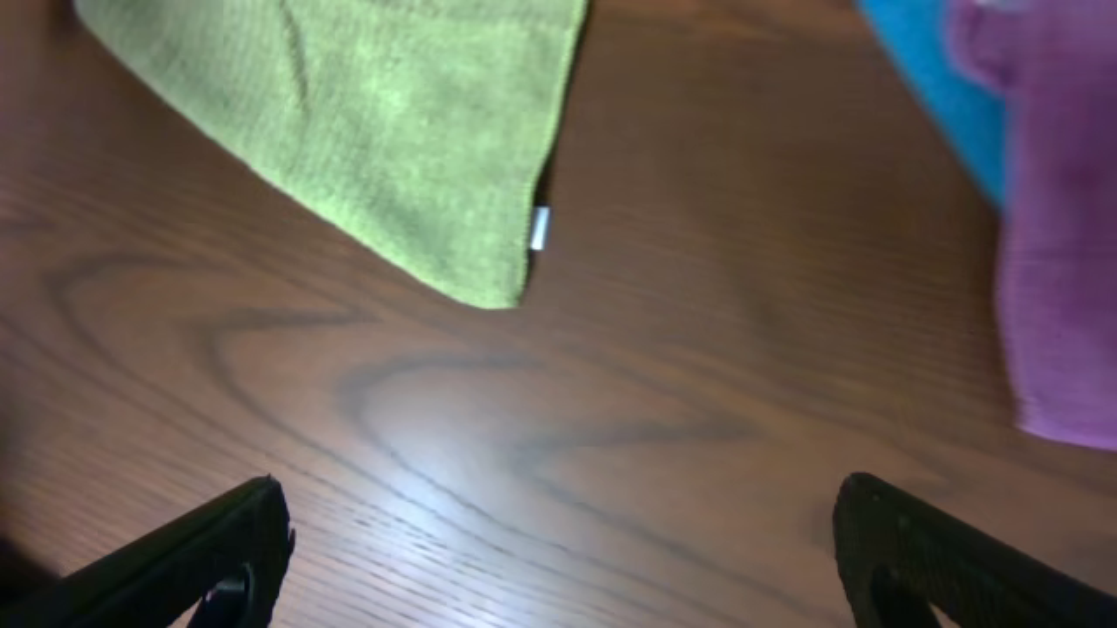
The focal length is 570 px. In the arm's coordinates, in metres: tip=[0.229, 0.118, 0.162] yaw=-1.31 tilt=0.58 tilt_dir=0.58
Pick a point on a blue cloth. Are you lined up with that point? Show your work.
Blue cloth: pixel (967, 110)
Spot straight below the gripper: (629, 429)
Gap right in the image ≈ 0.146 m
Gap up in the image ≈ 0.137 m
Image right, in the arm's axes = (cos(yaw), sin(yaw)) = (cos(-1.31), sin(-1.31)) = (0.258, -0.966)
Image up, in the arm's axes = (-sin(yaw), cos(yaw)) = (0.966, 0.258)
Move = gap right × image right + gap up × image up = 0.146 × (0.258, -0.966) + 0.137 × (0.966, 0.258) = (0.170, -0.106) m
New position = tip + move = (0.229, 0.118) + (0.170, -0.106) = (0.399, 0.012) m
Distance to move = √(0.170² + (-0.106)²) = 0.200 m
Lined up (within 0.02 m)? 0.200 ≥ 0.02, so no
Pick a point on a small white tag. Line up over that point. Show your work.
Small white tag: pixel (541, 225)
Spot straight below the gripper: (629, 429)
Gap right in the image ≈ -0.041 m
Gap up in the image ≈ 0.098 m
Image right, in the arm's axes = (cos(yaw), sin(yaw)) = (cos(-1.31), sin(-1.31)) = (0.258, -0.966)
Image up, in the arm's axes = (-sin(yaw), cos(yaw)) = (0.966, 0.258)
Move = gap right × image right + gap up × image up = -0.041 × (0.258, -0.966) + 0.098 × (0.966, 0.258) = (0.084, 0.065) m
New position = tip + move = (0.229, 0.118) + (0.084, 0.065) = (0.313, 0.183) m
Distance to move = √(0.084² + 0.065²) = 0.106 m
Lined up already (within 0.02 m)? 0.106 ≥ 0.02, so no
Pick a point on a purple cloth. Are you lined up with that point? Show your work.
Purple cloth: pixel (1034, 44)
Spot straight below the gripper: (629, 429)
Gap right in the image ≈ 0.161 m
Gap up in the image ≈ 0.152 m
Image right, in the arm's axes = (cos(yaw), sin(yaw)) = (cos(-1.31), sin(-1.31)) = (0.258, -0.966)
Image up, in the arm's axes = (-sin(yaw), cos(yaw)) = (0.966, 0.258)
Move = gap right × image right + gap up × image up = 0.161 × (0.258, -0.966) + 0.152 × (0.966, 0.258) = (0.188, -0.116) m
New position = tip + move = (0.229, 0.118) + (0.188, -0.116) = (0.417, 0.002) m
Distance to move = √(0.188² + (-0.116)²) = 0.221 m
Lined up (within 0.02 m)? 0.221 ≥ 0.02, so no
